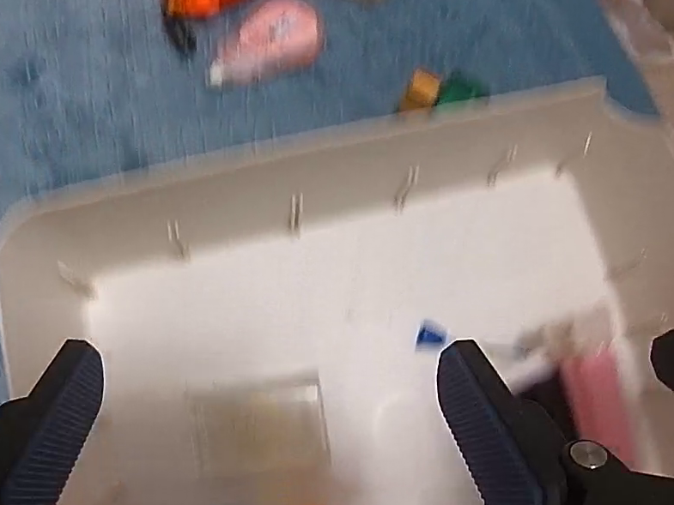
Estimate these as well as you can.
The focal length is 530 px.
### For a grab at the centre of this view, which way should the robot correct to get the white bin at (41, 237), right or left?
Left.

### If you stood in front of the camera looking at it, would the white bin at (41, 237) be on your left?
No.

